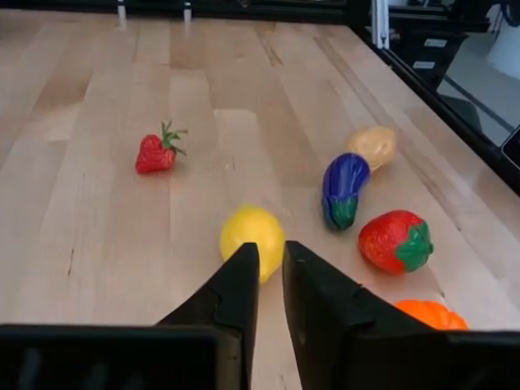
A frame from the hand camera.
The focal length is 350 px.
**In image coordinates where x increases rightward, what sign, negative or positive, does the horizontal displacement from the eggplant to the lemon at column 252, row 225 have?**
negative

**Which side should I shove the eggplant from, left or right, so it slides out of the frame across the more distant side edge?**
right

